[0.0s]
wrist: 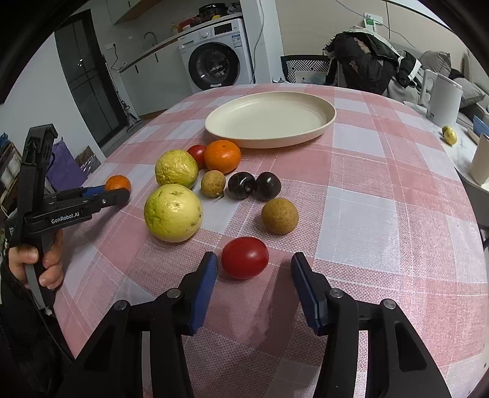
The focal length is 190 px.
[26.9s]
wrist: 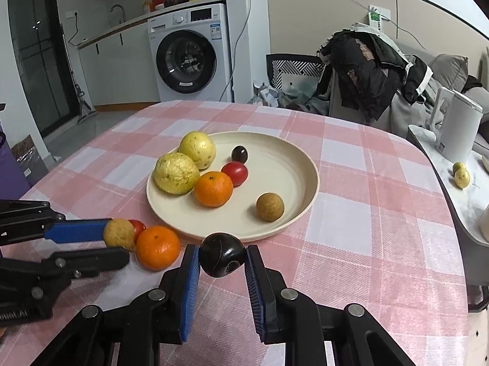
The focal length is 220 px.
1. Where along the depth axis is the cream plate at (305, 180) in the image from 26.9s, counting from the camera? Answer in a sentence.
The cream plate at (305, 180) in the image from 26.9s appears at a camera distance of 25.6 cm.
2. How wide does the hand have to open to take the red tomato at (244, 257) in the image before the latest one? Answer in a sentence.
To grasp the red tomato at (244, 257) in the image before the latest one, the gripper must open about 3.3 cm.
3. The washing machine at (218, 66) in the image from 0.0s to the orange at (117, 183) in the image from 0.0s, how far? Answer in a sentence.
A string stretched from the washing machine at (218, 66) in the image from 0.0s to the orange at (117, 183) in the image from 0.0s would measure 189.0 cm.
